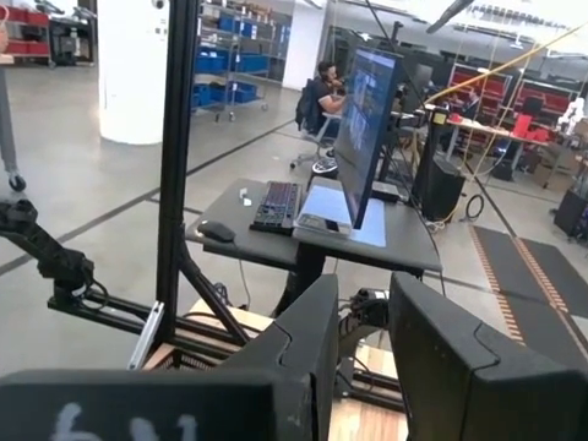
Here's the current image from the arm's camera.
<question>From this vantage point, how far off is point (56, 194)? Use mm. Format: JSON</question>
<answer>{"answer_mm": 3550}</answer>
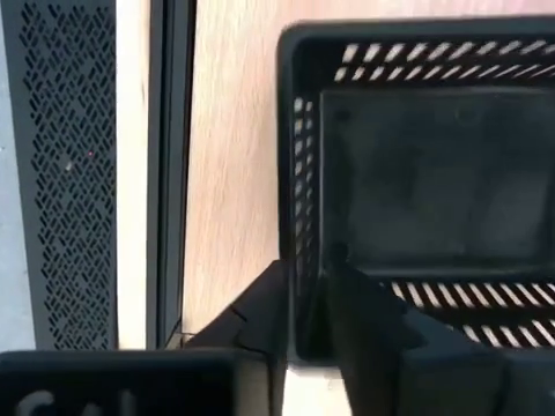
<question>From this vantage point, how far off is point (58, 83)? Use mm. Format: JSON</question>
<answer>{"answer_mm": 482}</answer>
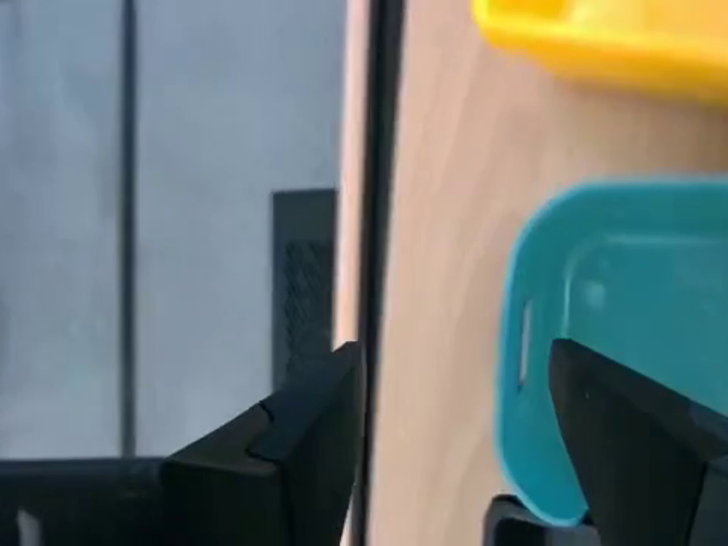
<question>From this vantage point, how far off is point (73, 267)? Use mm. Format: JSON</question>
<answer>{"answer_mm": 1906}</answer>
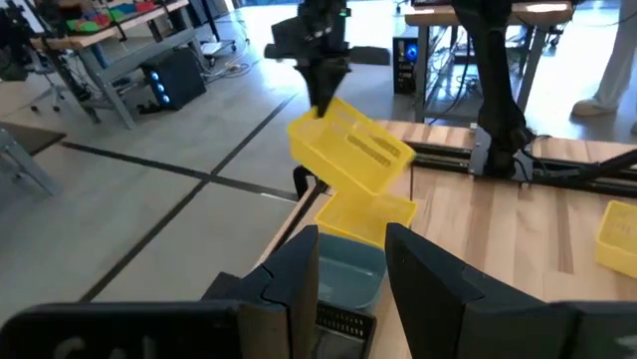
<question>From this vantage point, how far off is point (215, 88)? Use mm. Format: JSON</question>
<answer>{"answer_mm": 3714}</answer>
